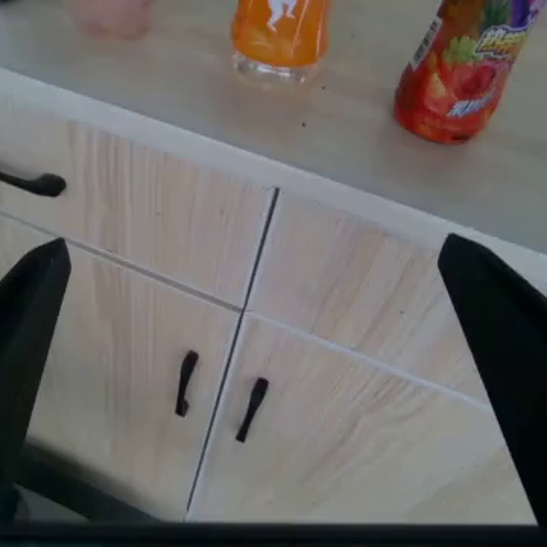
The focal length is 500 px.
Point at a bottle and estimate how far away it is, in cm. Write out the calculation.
Position in the image: (458, 70)
Opposite edges: (424, 39), (506, 79)
Size in pixels = √((506 − 424)² + (79 − 39)²) = 91 px
Actual size ≈ 5.4 cm
Depth = focal length × actual size / size in pixels = 500 × 5.4 / 91 = 29.7 cm
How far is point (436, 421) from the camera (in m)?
0.467
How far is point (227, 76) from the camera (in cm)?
35.4
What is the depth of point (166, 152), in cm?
32.7
